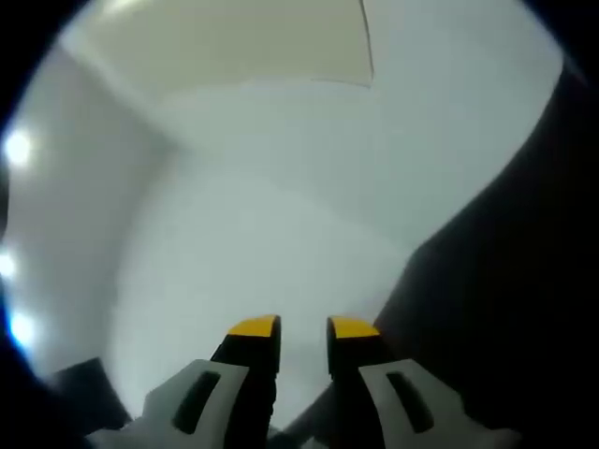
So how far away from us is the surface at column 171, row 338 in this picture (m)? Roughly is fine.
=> ~0.75 m
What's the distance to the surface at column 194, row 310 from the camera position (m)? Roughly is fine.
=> ~0.75 m
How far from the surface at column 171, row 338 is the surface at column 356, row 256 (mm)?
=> ~1000 mm
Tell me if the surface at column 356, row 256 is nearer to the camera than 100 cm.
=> Yes
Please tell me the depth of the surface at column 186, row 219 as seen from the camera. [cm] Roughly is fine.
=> ~91 cm
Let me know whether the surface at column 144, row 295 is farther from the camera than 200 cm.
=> No
